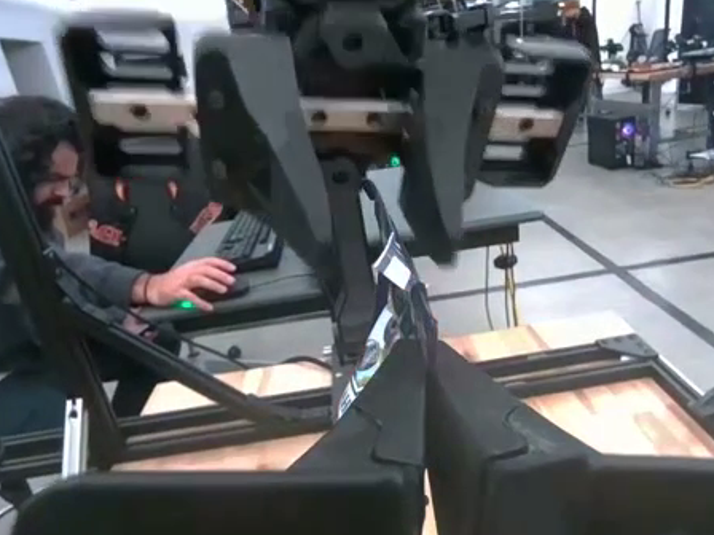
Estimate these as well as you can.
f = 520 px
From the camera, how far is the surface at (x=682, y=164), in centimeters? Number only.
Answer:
452.8
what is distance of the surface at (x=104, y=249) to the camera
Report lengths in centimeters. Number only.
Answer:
212.5
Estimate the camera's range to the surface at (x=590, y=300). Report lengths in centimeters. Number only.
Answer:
264.8
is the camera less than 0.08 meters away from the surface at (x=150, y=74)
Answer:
Nope
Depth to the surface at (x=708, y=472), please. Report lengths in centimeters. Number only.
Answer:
3.5
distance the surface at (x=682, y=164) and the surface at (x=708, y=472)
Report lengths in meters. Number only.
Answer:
5.427
